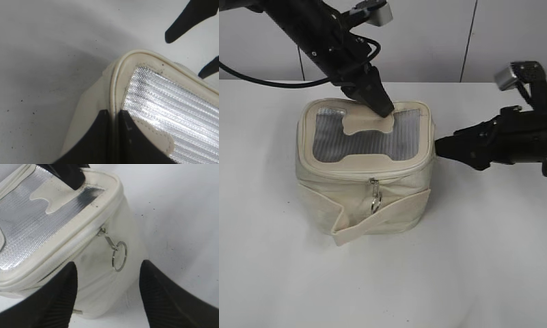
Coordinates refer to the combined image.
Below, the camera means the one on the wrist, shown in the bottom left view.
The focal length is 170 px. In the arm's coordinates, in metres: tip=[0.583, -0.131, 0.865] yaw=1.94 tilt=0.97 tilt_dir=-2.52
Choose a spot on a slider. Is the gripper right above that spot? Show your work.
Slider: pixel (101, 231)
Spot straight below the gripper: (138, 299)
Gap right in the picture ~ -0.009 m
Gap up in the picture ~ 0.044 m
Picture right, in the arm's axes = (cos(yaw), sin(yaw)) = (cos(1.94), sin(1.94)) = (-0.361, 0.933)
Picture up, in the arm's axes = (-sin(yaw), cos(yaw)) = (-0.933, -0.361)
Move = gap right * picture right + gap up * picture up = -0.009 * (-0.361, 0.933) + 0.044 * (-0.933, -0.361) = (-0.038, -0.024) m
New position = tip + move = (0.583, -0.131) + (-0.038, -0.024) = (0.545, -0.155) m
Length of the move = sqrt((-0.038)**2 + (-0.024)**2) = 0.045 m
Lined up (within 0.02 m)? 0.045 >= 0.02, so no
